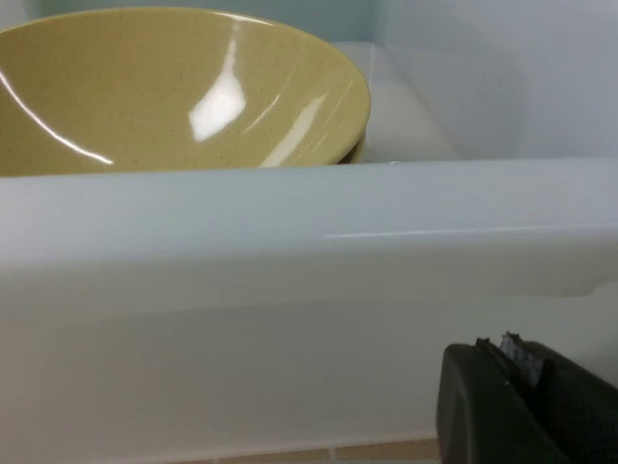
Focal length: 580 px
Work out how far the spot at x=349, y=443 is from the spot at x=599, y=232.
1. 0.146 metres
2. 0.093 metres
1.
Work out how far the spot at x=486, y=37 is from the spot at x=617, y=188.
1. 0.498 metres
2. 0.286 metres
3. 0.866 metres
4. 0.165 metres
2.
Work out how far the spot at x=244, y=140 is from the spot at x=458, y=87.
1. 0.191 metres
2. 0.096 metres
1.
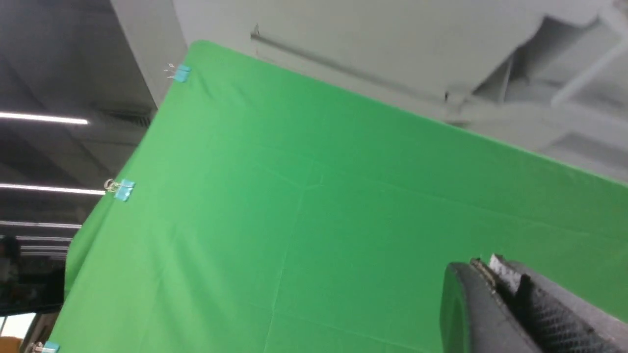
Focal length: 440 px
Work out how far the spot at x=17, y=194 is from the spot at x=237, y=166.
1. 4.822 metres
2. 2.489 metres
1.
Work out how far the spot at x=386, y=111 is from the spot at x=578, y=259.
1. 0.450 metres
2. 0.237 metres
1.
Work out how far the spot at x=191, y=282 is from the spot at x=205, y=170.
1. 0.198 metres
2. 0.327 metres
1.
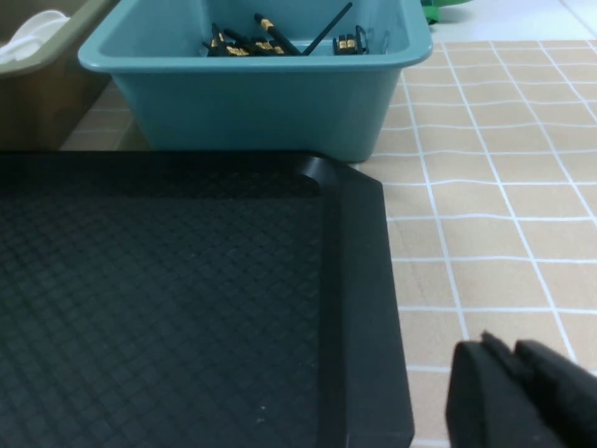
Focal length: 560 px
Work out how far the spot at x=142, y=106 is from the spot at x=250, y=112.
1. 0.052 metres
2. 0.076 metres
2.
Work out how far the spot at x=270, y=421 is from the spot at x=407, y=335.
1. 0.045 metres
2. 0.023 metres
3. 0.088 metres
3.
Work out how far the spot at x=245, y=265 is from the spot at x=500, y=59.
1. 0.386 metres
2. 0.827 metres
1.
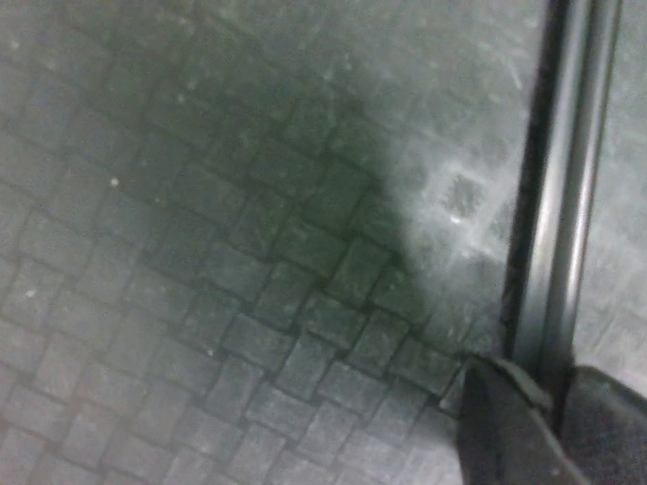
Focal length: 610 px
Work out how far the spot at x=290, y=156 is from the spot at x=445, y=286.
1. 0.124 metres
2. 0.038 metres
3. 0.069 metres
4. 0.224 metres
2.
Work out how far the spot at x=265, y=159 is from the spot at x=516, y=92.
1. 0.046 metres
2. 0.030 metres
1.
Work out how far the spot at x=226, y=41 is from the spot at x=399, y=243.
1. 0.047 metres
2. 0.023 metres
1.
